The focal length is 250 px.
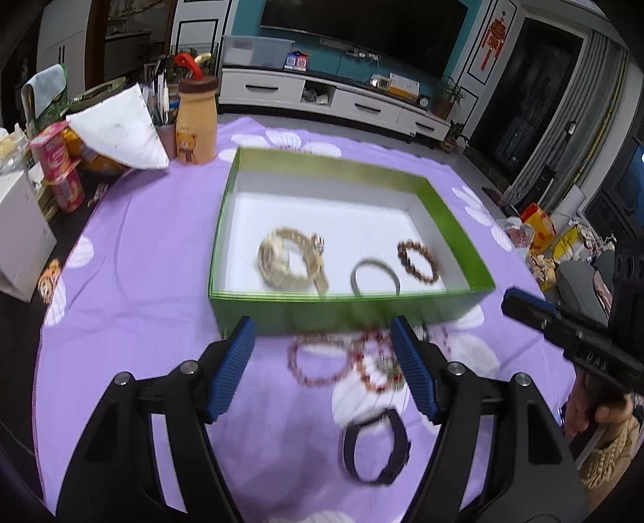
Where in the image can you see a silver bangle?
(375,277)

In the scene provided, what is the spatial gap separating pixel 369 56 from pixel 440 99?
0.848 m

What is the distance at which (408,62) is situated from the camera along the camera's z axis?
1.603 m

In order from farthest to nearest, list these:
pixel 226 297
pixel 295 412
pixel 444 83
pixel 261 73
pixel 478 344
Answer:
1. pixel 444 83
2. pixel 261 73
3. pixel 478 344
4. pixel 295 412
5. pixel 226 297

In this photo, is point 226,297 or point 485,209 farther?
point 485,209

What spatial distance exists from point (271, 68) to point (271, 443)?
1.916m

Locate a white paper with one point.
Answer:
(121, 129)

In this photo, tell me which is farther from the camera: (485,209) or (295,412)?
(485,209)

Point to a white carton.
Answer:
(20,246)

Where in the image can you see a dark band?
[376,453]

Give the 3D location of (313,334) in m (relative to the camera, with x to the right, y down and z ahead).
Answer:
(-0.007, 0.071, 0.215)

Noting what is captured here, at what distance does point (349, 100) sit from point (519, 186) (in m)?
1.794

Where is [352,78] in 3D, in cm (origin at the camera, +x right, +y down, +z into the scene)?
(26.7, -153.7, 174.7)

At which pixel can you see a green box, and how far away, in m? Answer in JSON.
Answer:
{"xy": [350, 312], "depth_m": 0.188}

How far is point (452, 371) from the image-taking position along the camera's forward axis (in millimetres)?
69

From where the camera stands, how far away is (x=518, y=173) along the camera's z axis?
2.020 m

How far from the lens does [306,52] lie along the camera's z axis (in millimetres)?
1506

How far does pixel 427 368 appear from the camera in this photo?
76 mm

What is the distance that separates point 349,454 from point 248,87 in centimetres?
191.6

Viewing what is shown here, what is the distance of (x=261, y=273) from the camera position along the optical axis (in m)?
0.247

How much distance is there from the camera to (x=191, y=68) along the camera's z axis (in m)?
0.245

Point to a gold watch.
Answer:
(290,262)

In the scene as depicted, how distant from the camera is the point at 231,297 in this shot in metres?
0.149
